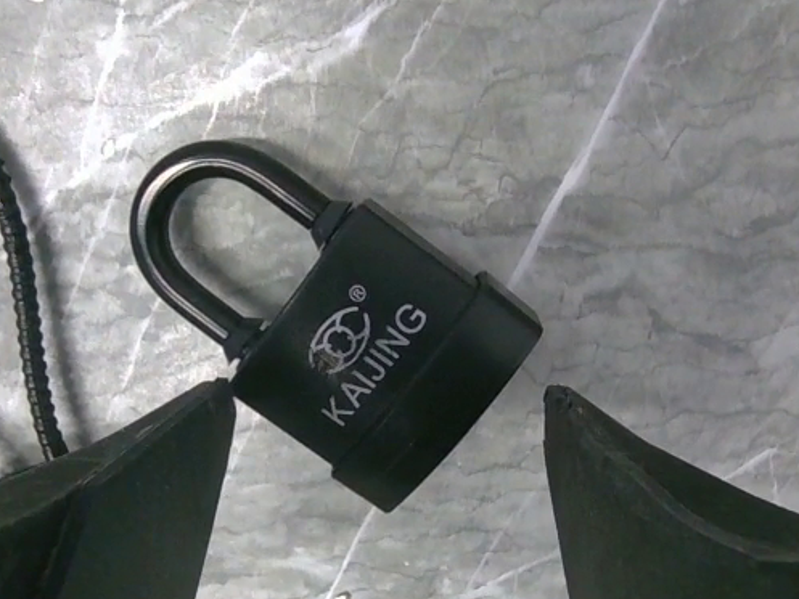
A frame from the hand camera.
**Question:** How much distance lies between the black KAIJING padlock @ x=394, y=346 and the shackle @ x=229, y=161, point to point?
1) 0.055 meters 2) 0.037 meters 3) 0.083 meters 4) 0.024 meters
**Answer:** 1

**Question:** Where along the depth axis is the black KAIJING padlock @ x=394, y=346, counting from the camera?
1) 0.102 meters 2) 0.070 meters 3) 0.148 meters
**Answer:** 3

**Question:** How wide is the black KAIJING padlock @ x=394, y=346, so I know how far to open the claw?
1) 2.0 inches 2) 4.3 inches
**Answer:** 1

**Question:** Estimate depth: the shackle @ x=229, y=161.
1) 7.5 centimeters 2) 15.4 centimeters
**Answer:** 2

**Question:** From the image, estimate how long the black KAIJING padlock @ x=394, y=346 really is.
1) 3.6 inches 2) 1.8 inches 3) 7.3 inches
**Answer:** 1

